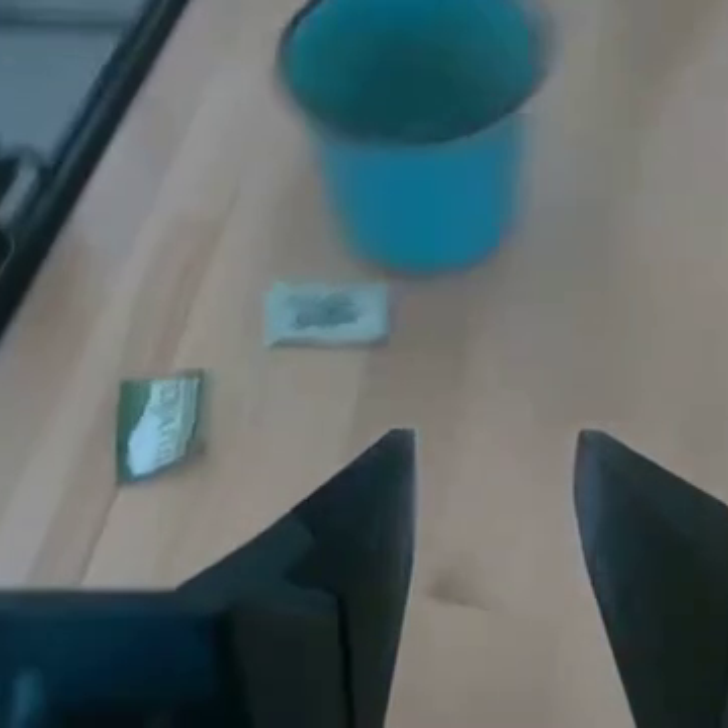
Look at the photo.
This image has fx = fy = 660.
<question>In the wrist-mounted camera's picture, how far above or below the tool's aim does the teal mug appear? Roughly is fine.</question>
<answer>up by 75 millimetres</answer>
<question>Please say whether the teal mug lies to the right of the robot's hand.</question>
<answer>no</answer>
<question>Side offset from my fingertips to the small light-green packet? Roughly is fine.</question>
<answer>left by 132 millimetres</answer>
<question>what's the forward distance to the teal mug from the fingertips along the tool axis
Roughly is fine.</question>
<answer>~241 millimetres</answer>
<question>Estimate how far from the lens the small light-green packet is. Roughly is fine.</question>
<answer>~287 millimetres</answer>
